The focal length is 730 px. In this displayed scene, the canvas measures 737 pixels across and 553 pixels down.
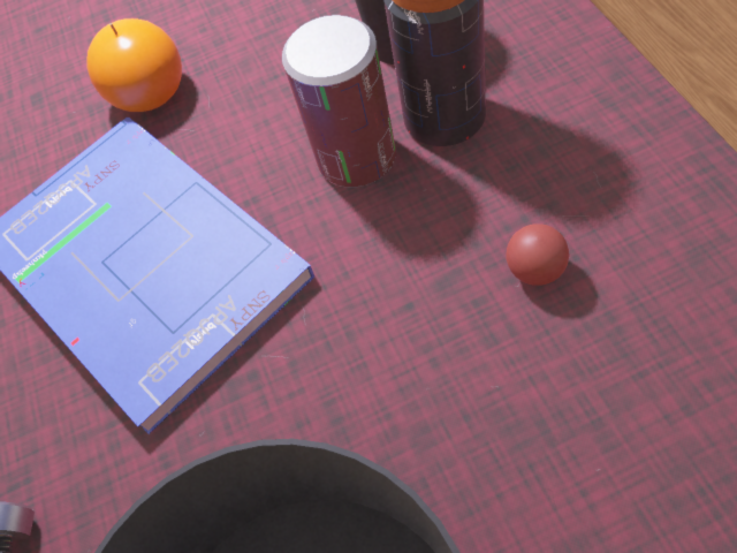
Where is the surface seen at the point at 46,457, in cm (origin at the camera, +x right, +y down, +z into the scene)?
(-22.6, 12.8, 51.0)

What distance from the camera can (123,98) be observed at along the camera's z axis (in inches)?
24.48

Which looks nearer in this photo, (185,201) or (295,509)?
(295,509)

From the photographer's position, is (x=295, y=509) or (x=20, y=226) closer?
(x=295, y=509)

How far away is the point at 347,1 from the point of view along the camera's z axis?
2.287ft

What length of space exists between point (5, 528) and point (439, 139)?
1.342 feet

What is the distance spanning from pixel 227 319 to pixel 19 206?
22.7 cm

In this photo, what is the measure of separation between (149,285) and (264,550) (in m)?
0.215

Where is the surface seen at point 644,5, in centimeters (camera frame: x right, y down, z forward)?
(59.0, -58.1, 155.2)

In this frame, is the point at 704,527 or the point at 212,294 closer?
the point at 704,527

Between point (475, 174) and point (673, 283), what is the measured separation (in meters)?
0.169

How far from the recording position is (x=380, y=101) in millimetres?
524

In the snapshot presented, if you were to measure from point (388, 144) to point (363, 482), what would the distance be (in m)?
0.273

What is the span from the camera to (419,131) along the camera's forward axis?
58.0 cm

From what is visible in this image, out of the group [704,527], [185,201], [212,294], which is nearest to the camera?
[704,527]

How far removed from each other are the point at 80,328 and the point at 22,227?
120 millimetres

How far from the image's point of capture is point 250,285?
0.533m

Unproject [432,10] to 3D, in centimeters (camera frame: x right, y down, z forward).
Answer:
(4.2, -17.3, 47.2)

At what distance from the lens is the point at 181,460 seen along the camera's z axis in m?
0.494

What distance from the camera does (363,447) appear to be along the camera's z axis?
479 millimetres

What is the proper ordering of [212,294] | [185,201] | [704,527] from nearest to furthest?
[704,527] < [212,294] < [185,201]

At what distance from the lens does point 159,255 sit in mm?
559

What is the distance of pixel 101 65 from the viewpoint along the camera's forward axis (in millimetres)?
608
